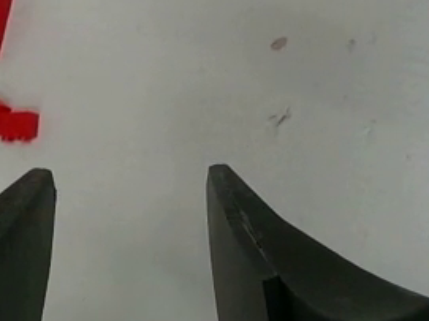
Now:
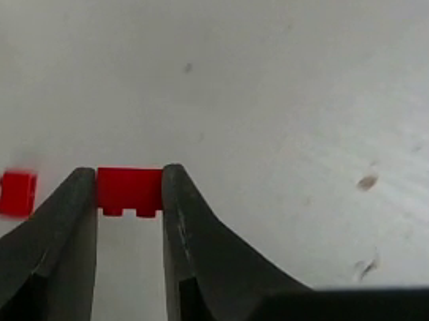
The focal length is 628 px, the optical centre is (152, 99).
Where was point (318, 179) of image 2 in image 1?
[236, 47]
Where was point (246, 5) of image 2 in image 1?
out of view
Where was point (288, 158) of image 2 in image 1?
[209, 33]
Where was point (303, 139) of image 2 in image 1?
[221, 15]
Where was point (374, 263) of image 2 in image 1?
[286, 113]
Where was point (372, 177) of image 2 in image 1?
[283, 38]
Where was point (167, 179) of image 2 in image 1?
on the gripper
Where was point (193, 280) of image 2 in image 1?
on the gripper
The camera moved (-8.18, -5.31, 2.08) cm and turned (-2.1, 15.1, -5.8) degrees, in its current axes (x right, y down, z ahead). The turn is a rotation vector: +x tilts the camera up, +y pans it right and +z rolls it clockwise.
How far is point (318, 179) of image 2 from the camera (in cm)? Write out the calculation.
Same point in image 1: (236, 47)
Lens distortion: small
Corrected for the turn = (236, 47) rotated by (2.1, -15.1, 5.8) degrees = (76, 24)
Disparity in x = 76 - 318 = -242 px
Pixels from centre = 76 - 152 = -76 px
Depth = (focal length * move right - pixels from centre * move ahead) / disparity = (628 * (-8.18) - (-76) * 2.08) / (-242) = (-5137.04 - (-158.08)) / (-242) = -4978.96 / (-242) = 20.6 cm
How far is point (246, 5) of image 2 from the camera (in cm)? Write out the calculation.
Same point in image 1: out of view, so can't triangulate
Depth: about 22.1 cm
